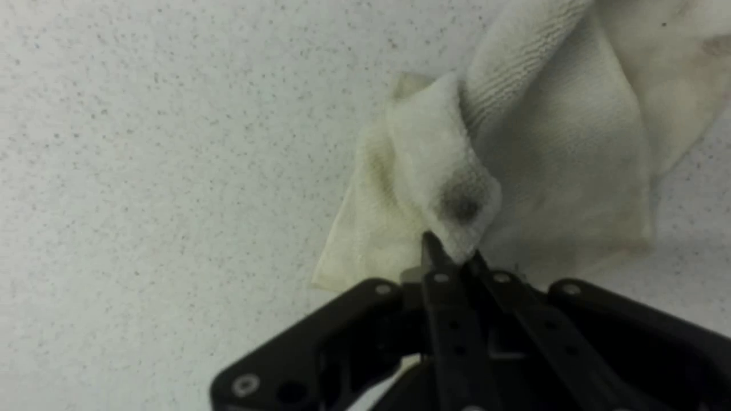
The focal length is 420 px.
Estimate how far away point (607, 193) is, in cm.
19.8
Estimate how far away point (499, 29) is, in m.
0.165
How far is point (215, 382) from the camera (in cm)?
8.6
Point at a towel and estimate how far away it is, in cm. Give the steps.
Location: (516, 150)
Edge pixels: (357, 145), (691, 145)
Apparent size = 691 - 357 = 334 px
Physical size ~ 15.2 cm
Depth = focal length * physical size / apparent size = 420 * 15.2 / 334 = 19.1 cm
